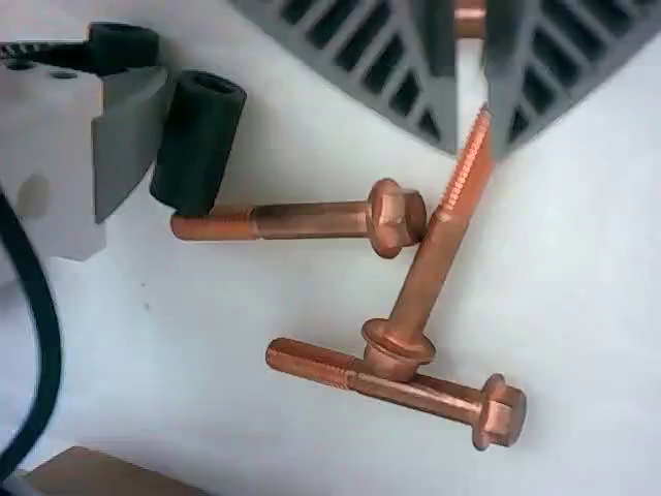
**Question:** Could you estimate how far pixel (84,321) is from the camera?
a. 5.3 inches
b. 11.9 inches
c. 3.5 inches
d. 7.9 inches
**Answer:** d.

